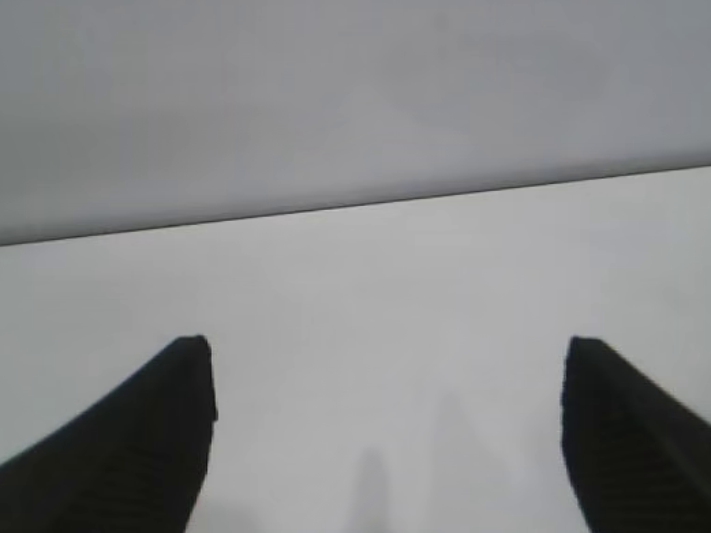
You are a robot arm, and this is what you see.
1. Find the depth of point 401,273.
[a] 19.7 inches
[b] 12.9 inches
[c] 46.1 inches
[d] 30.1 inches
b
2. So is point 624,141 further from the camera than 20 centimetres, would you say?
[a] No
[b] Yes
b
